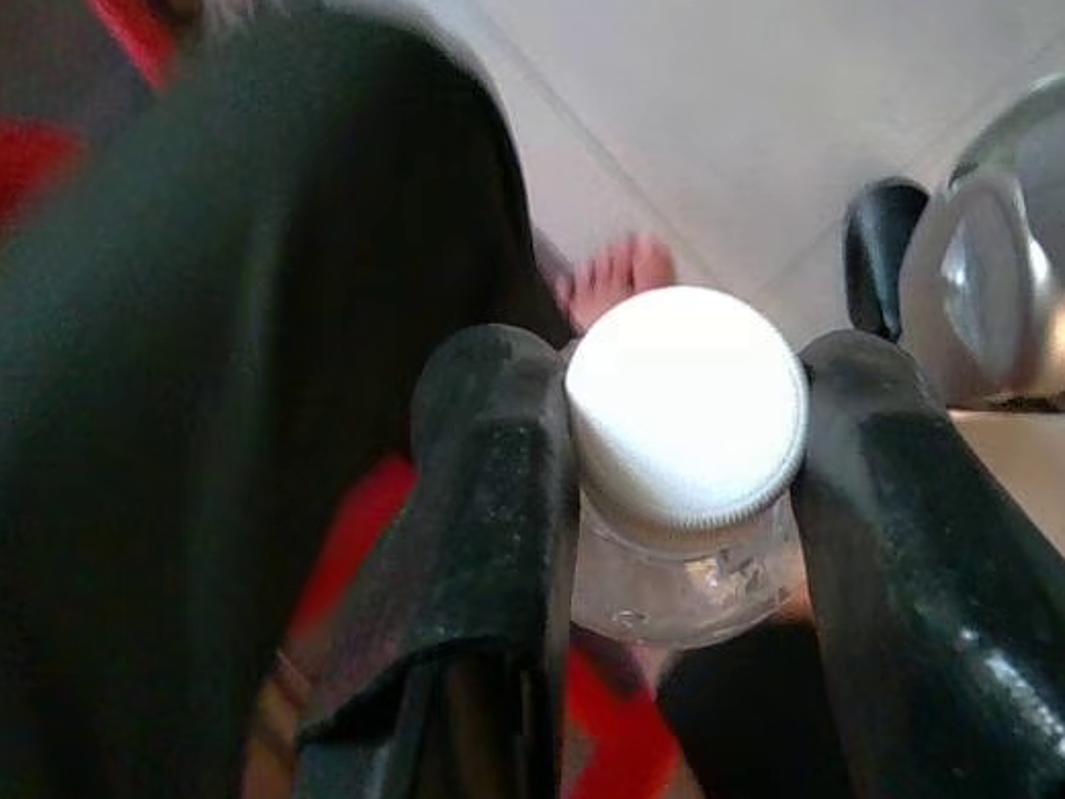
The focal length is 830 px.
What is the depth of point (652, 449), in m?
0.09
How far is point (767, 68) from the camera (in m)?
0.62
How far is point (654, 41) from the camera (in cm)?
63.7
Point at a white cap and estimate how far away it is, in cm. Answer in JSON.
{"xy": [685, 384], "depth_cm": 8.9}
